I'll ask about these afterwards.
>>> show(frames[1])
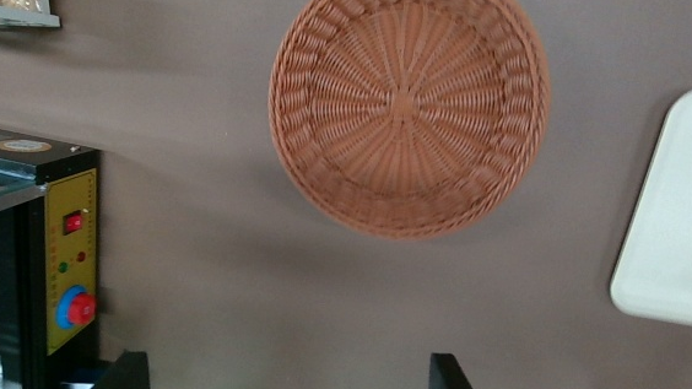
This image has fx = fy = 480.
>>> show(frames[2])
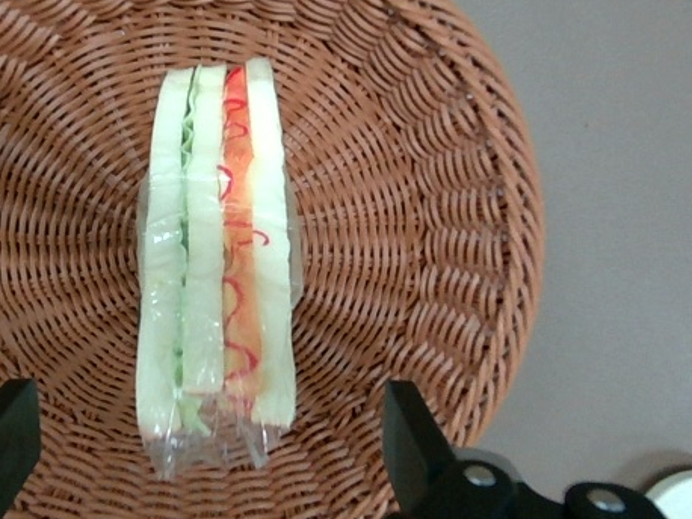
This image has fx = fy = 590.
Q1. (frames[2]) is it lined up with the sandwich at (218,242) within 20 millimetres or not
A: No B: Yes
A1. A: No

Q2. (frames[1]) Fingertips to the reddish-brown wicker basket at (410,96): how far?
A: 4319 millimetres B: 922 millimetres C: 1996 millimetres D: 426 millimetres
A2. D: 426 millimetres

